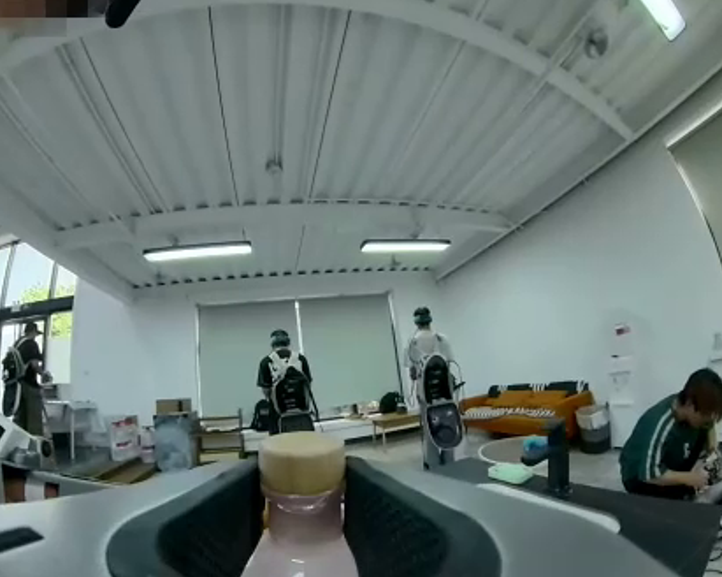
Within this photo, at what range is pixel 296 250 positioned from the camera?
12.420ft

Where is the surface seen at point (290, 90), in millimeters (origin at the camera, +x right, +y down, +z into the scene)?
(-407, -1352, 1572)

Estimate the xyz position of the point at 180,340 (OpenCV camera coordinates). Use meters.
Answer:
(-2.997, 0.813, 3.688)

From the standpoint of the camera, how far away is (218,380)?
3780mm

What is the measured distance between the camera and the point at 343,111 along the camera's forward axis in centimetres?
183.8

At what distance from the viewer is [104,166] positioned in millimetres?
1509

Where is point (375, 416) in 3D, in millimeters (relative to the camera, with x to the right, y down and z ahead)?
(296, 2124, 4184)

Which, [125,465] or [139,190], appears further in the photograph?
[125,465]

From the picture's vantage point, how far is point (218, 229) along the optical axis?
8.830 ft

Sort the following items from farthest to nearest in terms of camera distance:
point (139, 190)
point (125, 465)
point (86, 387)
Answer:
point (86, 387), point (125, 465), point (139, 190)

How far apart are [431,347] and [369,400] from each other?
247.4cm

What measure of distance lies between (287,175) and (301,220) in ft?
1.749

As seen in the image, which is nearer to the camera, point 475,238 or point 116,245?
point 116,245

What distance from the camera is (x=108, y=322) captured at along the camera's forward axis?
3.283 meters

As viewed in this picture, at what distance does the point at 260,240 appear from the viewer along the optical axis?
3.289 meters

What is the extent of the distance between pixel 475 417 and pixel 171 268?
503.6 cm

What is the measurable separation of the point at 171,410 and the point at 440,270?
543.2 centimetres

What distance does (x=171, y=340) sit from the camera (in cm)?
363.4

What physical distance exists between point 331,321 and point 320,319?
0.648ft

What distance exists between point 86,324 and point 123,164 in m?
3.651

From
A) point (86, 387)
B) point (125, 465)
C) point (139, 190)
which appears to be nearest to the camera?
point (139, 190)

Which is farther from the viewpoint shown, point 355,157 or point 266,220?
point 266,220

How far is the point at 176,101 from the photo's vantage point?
1.344m
